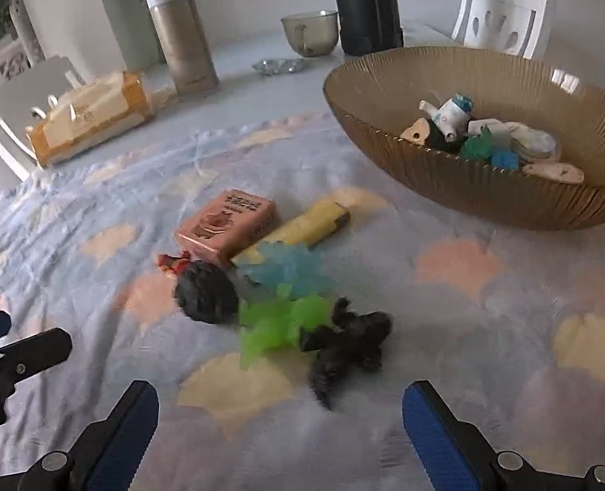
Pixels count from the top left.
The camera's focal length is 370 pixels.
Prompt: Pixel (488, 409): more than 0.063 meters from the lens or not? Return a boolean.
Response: True

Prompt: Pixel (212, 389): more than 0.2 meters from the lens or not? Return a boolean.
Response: False

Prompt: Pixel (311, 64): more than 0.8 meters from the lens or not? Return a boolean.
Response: False

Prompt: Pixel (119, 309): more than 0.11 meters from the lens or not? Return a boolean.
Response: True

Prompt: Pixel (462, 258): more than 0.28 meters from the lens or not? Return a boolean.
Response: False

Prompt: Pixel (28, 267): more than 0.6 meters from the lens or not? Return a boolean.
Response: False

